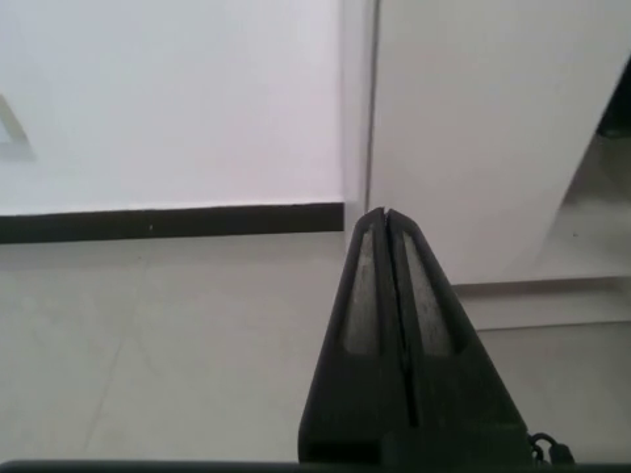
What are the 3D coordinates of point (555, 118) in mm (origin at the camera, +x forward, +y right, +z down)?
(471, 276, -136)

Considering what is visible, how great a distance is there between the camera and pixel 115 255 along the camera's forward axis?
0.903 m

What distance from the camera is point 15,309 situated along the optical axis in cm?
82.3

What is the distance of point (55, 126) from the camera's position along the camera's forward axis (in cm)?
77.1

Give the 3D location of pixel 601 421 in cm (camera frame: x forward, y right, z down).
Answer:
(64.9, 46.5, 30.2)

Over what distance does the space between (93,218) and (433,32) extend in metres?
0.755

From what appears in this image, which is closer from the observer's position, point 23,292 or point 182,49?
point 182,49

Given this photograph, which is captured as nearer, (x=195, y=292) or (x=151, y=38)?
(x=151, y=38)

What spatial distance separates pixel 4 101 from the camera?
73.9cm

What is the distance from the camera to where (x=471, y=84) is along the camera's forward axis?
0.441 meters

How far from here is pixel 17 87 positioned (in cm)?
72.8

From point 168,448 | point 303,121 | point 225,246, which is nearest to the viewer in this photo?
point 168,448

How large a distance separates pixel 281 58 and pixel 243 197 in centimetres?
29.0

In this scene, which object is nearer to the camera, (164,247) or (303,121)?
(303,121)

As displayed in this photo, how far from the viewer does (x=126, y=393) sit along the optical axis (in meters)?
0.704

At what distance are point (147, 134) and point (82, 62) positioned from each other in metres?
0.143

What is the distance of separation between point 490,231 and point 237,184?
1.623 feet

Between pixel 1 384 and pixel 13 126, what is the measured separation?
1.407 feet

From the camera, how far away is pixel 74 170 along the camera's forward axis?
2.711 feet

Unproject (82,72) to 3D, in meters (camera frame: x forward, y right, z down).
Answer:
(0.715, -0.375, -0.264)

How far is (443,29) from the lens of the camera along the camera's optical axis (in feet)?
1.325

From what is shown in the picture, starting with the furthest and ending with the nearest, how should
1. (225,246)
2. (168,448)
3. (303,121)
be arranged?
1. (225,246)
2. (303,121)
3. (168,448)

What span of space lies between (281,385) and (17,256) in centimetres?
62.0
